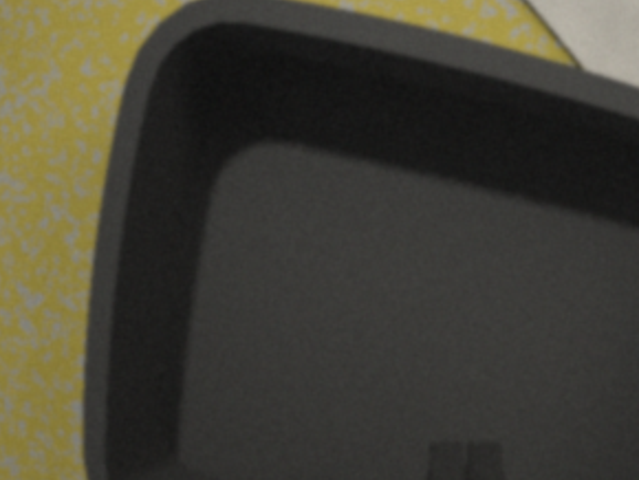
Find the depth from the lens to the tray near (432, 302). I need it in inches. 7 inches
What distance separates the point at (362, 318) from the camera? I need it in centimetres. 17 centimetres
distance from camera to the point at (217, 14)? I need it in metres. 0.13 metres
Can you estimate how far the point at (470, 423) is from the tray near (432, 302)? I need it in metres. 0.04 metres
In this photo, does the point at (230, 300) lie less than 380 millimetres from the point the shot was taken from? Yes
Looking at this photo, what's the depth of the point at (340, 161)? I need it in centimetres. 17 centimetres
